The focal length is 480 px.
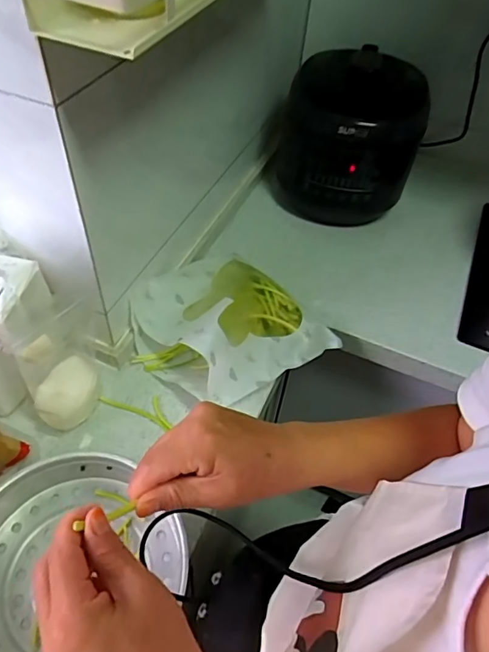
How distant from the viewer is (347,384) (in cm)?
100.4

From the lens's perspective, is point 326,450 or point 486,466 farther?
point 326,450

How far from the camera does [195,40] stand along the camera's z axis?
830mm

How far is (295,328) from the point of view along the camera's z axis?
0.764 meters

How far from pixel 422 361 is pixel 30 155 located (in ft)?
2.159

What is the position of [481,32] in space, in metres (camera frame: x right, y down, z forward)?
(0.515, -0.638, 1.065)

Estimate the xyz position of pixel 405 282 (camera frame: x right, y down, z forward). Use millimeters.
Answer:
(312, -84, 940)

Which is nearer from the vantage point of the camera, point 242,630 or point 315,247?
point 242,630

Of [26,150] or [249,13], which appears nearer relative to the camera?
[26,150]

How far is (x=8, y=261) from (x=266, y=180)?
2.322 ft

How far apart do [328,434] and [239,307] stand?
1.463 feet

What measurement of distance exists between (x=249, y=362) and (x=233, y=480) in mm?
415

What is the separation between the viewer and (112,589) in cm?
26.6

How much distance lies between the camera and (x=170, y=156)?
92.2 cm

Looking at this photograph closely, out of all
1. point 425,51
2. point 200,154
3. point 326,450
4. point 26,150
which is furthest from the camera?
point 425,51

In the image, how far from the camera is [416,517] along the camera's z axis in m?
0.286

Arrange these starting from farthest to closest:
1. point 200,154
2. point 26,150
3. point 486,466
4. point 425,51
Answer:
1. point 425,51
2. point 200,154
3. point 26,150
4. point 486,466

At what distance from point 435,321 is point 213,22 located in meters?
0.632

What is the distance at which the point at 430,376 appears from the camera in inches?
32.14

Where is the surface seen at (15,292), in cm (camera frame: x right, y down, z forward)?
(-25.8, -3.8, 52.9)

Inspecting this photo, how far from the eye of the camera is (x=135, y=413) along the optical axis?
70.7 centimetres

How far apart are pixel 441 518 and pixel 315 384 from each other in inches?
29.08

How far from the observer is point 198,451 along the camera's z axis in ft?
1.003
